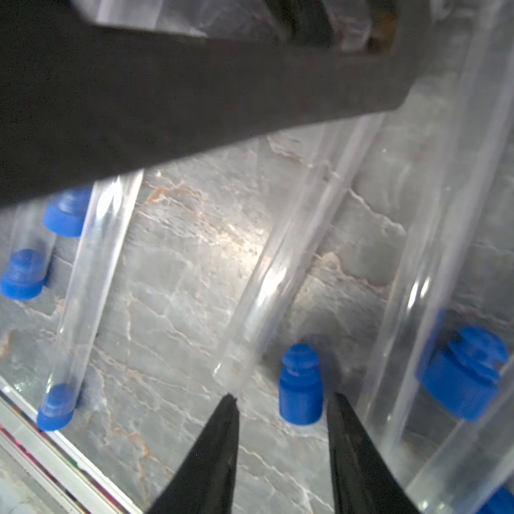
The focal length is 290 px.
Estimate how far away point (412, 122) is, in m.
0.077
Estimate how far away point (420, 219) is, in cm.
8.2
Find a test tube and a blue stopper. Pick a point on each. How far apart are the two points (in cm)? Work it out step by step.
Test tube: pixel (343, 141), depth ~ 8.4 cm
Blue stopper: pixel (300, 381), depth ~ 9.2 cm
Gap across the image ~ 6.9 cm
Depth gap = 9.2 - 8.4 = 0.8 cm
Straight-line distance = sqrt(gap across the image**2 + depth gap**2) = sqrt(6.9**2 + 0.8**2) = 6.9 cm
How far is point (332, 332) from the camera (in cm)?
9.8
